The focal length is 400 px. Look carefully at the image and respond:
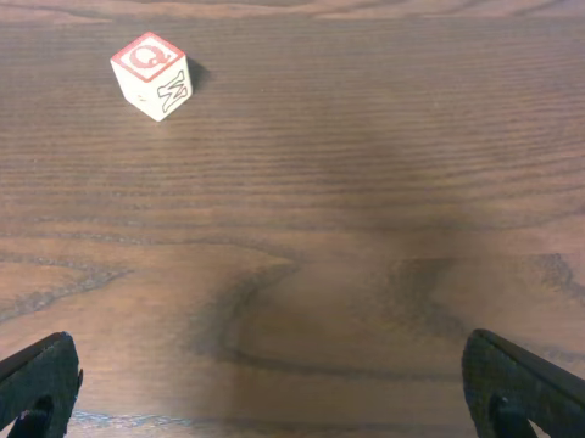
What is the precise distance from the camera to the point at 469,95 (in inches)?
10.01

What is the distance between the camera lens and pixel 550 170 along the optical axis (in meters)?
0.233

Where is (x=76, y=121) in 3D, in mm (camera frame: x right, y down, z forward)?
(-126, -57, 221)

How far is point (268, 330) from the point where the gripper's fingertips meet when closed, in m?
0.086

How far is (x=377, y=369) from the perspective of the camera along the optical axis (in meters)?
0.177

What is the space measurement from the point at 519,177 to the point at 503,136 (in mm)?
28

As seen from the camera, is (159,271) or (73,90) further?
(73,90)

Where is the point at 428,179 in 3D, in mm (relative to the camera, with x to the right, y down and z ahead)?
(74, -22, 224)

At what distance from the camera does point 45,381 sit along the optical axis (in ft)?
0.259

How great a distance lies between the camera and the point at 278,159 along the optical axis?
0.725 feet

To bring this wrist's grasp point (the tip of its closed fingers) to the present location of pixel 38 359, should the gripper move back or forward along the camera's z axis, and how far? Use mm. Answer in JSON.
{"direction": "back", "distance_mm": 18}

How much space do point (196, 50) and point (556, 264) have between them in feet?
0.790

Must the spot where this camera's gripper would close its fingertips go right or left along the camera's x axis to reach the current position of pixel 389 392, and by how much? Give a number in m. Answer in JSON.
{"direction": "right", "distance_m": 0.048}

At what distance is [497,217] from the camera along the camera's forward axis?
21.7 cm

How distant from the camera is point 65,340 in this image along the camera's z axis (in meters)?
0.087

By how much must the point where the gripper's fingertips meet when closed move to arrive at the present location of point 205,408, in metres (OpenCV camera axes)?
(-0.030, 0.045, 0.068)

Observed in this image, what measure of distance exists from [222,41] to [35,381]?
237 mm

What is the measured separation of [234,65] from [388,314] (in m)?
0.176

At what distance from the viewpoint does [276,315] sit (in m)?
0.183

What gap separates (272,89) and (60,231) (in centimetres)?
14.6

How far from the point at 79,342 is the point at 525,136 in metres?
0.265

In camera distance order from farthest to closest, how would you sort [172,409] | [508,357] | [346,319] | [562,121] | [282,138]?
[562,121], [282,138], [346,319], [172,409], [508,357]

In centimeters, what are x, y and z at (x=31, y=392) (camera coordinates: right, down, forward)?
(-5.1, 3.4, 7.4)

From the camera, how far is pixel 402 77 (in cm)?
25.7

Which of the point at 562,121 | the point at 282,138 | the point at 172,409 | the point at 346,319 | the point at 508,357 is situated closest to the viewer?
the point at 508,357

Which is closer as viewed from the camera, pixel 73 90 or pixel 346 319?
pixel 346 319

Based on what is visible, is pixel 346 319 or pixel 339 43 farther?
pixel 339 43
